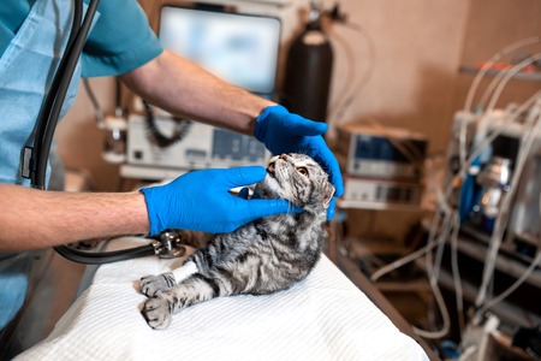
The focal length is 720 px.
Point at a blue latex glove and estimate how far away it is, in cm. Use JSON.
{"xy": [209, 201], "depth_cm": 89.0}
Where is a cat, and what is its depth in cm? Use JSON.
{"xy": [251, 247], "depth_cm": 94.0}
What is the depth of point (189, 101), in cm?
114.5
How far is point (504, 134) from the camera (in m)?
1.311
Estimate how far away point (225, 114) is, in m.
1.137
